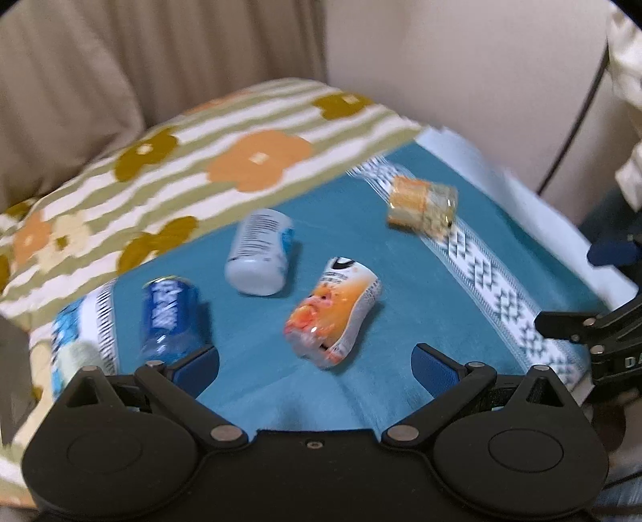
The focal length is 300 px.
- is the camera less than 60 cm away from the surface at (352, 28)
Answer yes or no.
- No
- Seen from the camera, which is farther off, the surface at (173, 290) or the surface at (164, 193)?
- The surface at (164, 193)
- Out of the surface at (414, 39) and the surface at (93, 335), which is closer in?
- The surface at (93, 335)
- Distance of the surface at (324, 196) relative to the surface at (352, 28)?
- 101.6 cm
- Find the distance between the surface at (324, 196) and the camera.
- 40.1 cm
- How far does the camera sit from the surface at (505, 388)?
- 8.1 cm
